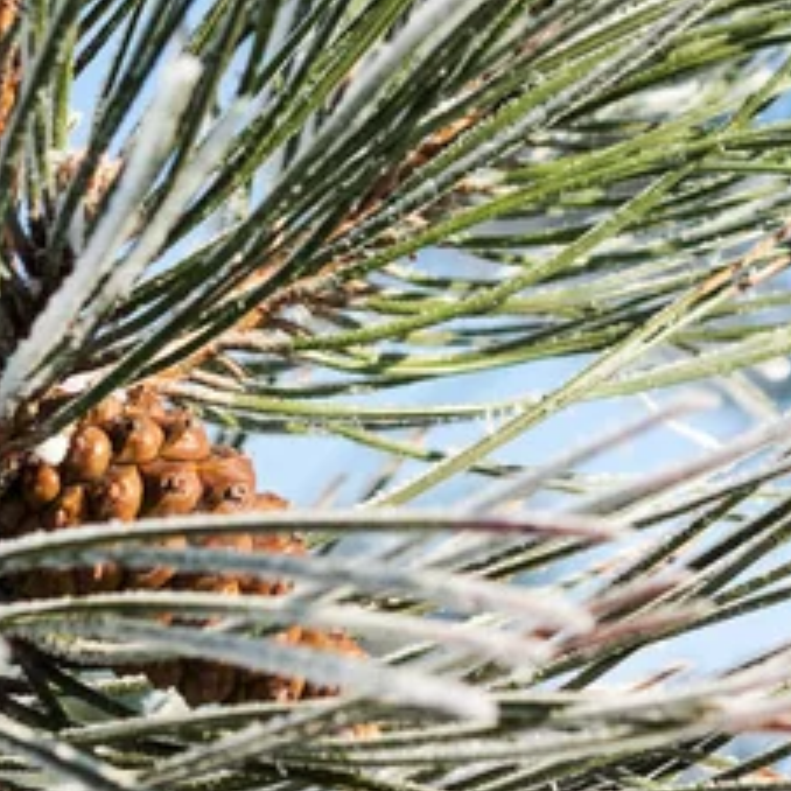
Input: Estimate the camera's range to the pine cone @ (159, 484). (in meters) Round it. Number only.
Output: 0.54
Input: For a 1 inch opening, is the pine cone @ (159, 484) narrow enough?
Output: No
